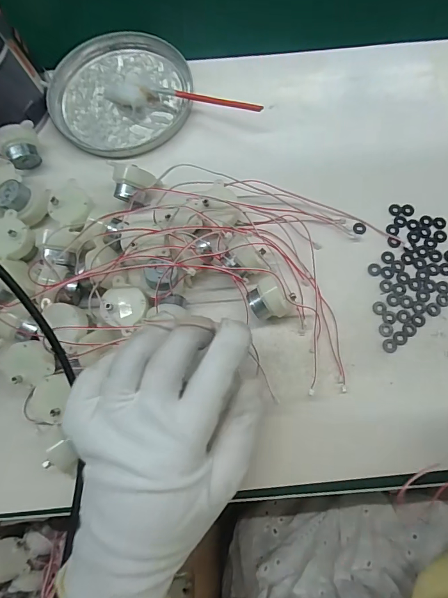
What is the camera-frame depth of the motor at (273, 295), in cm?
27.4
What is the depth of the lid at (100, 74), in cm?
34.7
